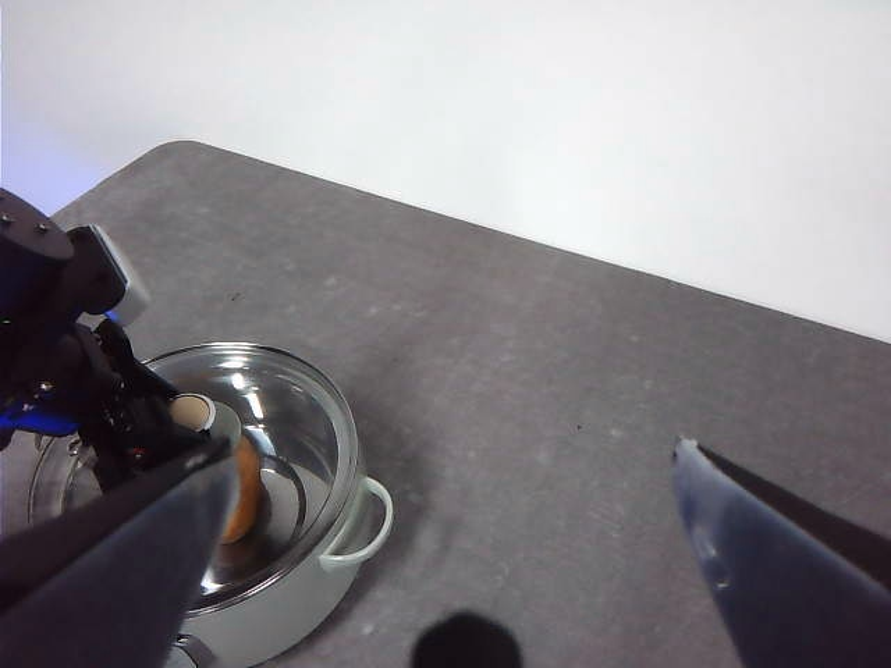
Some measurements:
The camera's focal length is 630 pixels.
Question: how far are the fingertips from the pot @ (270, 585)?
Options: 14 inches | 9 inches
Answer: 14 inches

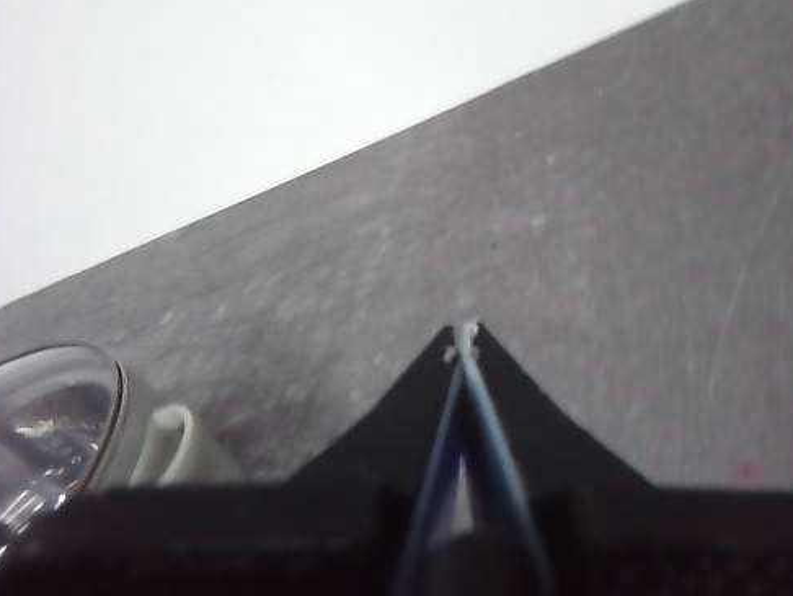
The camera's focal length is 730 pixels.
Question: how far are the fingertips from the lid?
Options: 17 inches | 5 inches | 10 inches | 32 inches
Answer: 17 inches

